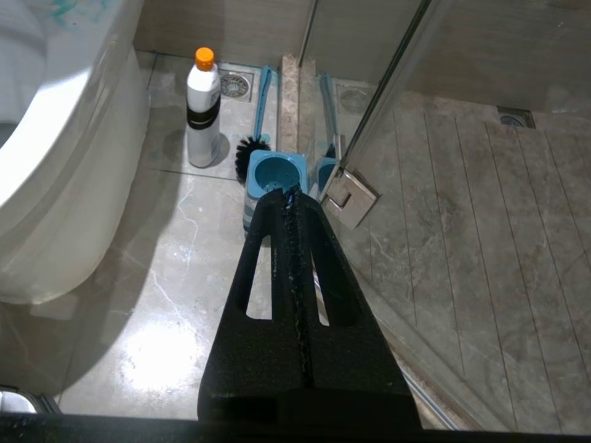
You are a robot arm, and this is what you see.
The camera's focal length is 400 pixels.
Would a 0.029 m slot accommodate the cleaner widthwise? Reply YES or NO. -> NO
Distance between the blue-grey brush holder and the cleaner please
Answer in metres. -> 0.183
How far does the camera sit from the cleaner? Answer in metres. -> 0.724
